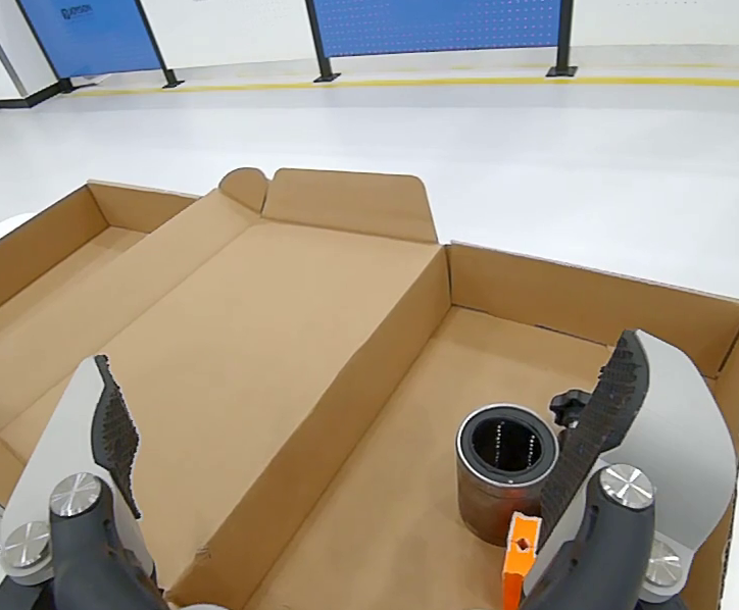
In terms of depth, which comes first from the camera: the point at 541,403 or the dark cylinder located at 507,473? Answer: dark cylinder located at 507,473
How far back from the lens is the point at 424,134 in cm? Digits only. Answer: 225.7
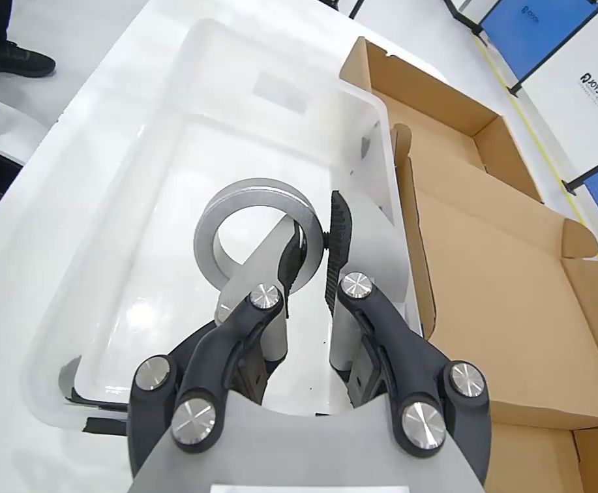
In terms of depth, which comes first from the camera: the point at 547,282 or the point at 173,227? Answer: point at 173,227
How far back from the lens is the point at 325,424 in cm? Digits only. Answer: 6.4
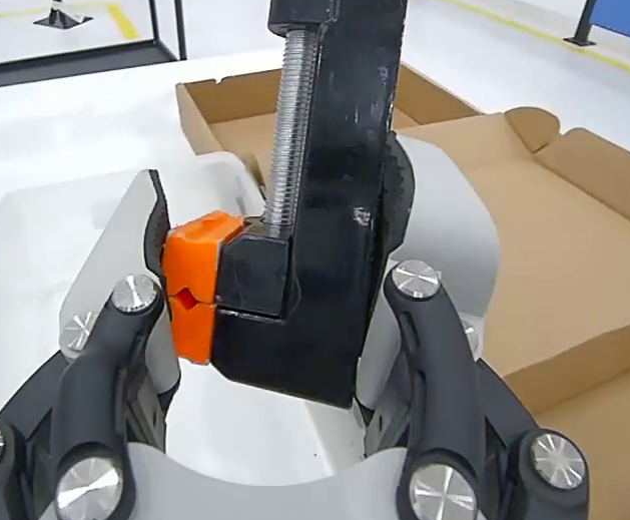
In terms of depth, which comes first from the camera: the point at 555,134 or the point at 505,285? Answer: point at 505,285
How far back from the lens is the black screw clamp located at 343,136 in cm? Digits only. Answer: 10.5
